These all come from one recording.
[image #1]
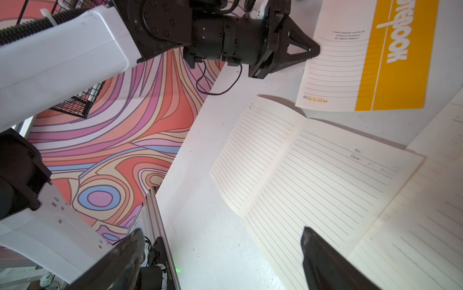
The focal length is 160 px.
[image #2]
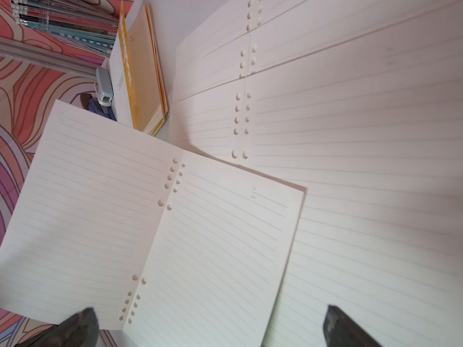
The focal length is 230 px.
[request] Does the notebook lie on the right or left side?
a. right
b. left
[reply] b. left
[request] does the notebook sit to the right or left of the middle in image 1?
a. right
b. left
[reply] a. right
